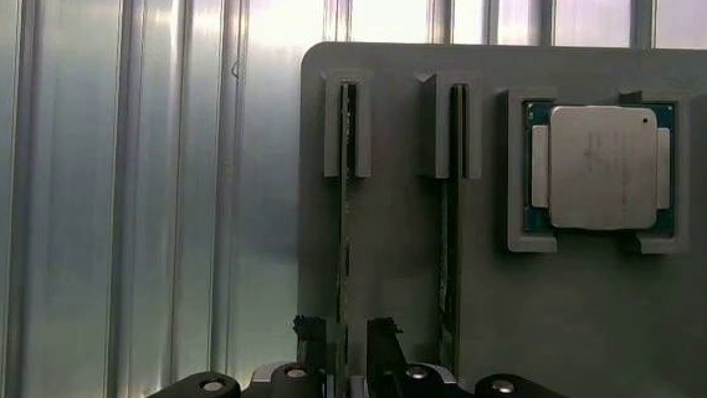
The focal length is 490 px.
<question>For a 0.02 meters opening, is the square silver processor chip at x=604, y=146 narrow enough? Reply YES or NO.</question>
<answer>NO.</answer>
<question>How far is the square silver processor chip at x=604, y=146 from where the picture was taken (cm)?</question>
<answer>16.8 centimeters.</answer>
